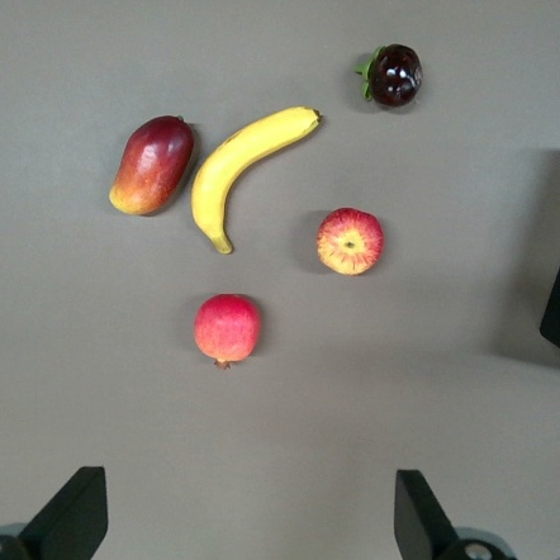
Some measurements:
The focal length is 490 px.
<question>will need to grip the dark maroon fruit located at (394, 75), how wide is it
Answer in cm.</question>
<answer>Something like 6.0 cm.</answer>
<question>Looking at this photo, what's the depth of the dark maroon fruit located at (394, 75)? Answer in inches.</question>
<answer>About 19.9 in.</answer>
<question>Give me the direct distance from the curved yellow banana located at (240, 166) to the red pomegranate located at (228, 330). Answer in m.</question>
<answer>Straight line: 0.182 m.</answer>
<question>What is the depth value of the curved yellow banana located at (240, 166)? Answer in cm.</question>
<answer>I'd say 54.5 cm.</answer>
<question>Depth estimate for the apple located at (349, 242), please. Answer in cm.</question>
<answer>Close to 52.7 cm.</answer>
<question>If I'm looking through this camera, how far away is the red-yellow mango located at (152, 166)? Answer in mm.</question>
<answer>About 527 mm.</answer>
